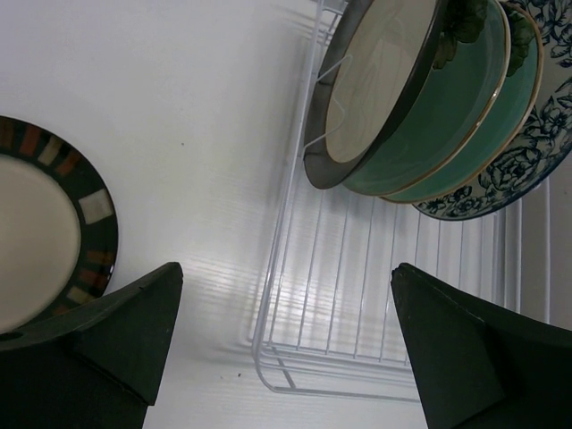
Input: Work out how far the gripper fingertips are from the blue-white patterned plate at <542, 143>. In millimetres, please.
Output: 254 mm.
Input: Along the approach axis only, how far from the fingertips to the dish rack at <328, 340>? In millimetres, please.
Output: 64 mm.
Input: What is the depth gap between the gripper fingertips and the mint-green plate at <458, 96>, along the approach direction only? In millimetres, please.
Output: 170 mm.
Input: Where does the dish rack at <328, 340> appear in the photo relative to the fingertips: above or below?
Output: Below.
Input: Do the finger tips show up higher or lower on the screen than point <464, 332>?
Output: Higher.
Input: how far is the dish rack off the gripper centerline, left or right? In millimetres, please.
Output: 41 mm to the right.
